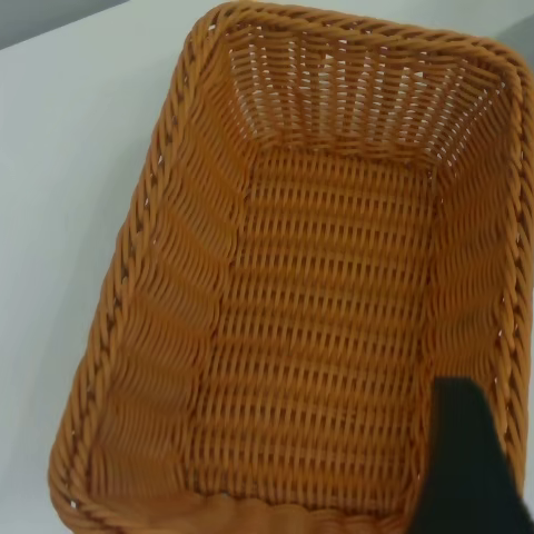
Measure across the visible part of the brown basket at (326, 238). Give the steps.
Physical span ≈ 20.6 cm
Opposite edges: (111, 265), (531, 283)
Apparent span = sqrt((531 - 111)^2 + (283 - 265)^2) = 420 px
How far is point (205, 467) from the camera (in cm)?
36.7
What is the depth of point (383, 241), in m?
0.432
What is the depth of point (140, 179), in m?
0.356
